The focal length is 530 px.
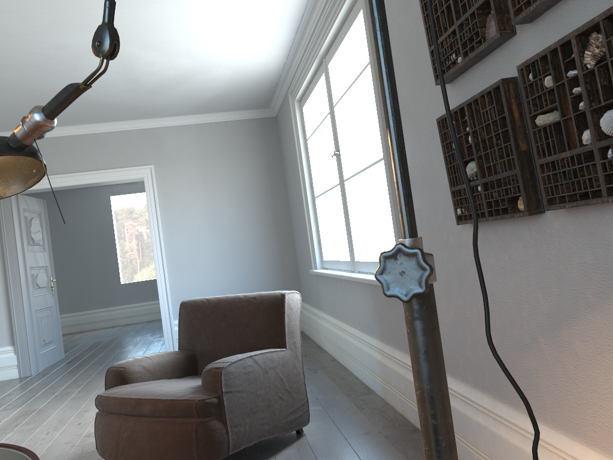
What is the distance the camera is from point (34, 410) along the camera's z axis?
4289 mm

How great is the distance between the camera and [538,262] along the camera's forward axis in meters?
1.63

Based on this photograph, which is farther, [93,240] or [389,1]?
[93,240]

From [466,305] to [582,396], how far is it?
67 centimetres

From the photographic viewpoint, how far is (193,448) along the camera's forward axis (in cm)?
226

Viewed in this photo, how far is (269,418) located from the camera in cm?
260

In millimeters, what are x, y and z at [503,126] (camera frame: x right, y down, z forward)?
(602, -304, 1619)

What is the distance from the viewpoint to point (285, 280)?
6.48 meters

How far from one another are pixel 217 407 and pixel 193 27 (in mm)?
2815

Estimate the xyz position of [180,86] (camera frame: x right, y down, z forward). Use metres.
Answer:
(-1.24, -1.38, 5.23)

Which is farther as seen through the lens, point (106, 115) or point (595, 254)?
point (106, 115)

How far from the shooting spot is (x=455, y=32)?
1.86 meters

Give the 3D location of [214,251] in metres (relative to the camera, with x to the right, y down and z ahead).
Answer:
(-1.11, 0.30, 6.35)

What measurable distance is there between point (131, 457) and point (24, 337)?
427cm

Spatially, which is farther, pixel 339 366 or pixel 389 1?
pixel 339 366

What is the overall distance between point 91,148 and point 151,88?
1.48 m

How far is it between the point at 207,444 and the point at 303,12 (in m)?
3.05

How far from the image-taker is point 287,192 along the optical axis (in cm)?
649

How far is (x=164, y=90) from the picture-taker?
5.28 metres

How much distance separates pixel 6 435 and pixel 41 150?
11.4 feet

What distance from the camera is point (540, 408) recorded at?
172cm

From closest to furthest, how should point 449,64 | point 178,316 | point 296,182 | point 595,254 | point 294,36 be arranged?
point 595,254 < point 449,64 < point 294,36 < point 296,182 < point 178,316

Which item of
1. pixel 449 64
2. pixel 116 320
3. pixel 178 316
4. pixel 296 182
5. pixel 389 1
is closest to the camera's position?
pixel 449 64
